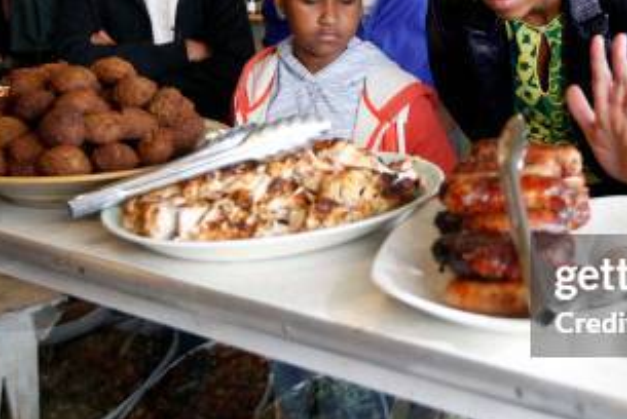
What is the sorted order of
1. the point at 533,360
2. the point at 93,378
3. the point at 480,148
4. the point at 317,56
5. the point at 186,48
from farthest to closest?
1. the point at 186,48
2. the point at 317,56
3. the point at 93,378
4. the point at 480,148
5. the point at 533,360

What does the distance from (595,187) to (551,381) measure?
108 cm

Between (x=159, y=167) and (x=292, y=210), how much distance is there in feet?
1.13

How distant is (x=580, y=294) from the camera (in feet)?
3.35

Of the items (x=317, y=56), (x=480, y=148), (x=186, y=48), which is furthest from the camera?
(x=186, y=48)

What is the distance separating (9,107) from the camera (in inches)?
68.8

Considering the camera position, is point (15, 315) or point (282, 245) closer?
point (282, 245)

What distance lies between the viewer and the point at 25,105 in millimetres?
1711

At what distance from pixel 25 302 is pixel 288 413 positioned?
622mm

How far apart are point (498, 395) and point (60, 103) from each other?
3.04 feet

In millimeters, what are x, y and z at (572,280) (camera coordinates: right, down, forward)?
(260, 72, 1030)

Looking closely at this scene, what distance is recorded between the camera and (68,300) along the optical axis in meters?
1.86

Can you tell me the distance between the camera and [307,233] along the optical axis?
1.31m

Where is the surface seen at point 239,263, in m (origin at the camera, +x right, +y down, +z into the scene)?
(-0.09, 0.07, 1.35)

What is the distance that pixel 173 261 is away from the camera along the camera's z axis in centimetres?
138

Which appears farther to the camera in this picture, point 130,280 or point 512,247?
point 130,280

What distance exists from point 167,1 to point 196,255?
2.11 m

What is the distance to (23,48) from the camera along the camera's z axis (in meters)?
5.78

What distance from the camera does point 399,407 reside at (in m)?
1.33

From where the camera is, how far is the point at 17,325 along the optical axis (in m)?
2.16

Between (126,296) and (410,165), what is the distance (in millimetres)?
453

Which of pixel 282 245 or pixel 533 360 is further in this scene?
pixel 282 245

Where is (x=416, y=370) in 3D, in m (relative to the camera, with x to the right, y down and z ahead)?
(0.11, 0.17, 1.08)
